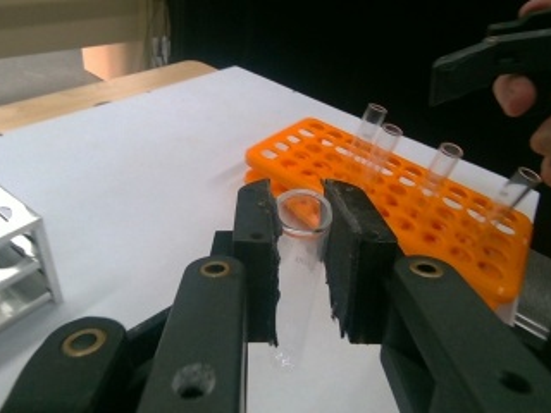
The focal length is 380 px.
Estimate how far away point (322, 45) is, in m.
1.190
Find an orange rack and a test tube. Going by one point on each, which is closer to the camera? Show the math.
Orange rack: pixel (438, 224), depth ≈ 31.2 cm
Test tube: pixel (448, 155), depth ≈ 25.9 cm
Compare the depths: 25.9 < 31.2
Closer: test tube
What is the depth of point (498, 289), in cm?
25.9
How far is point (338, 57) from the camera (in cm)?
116.9
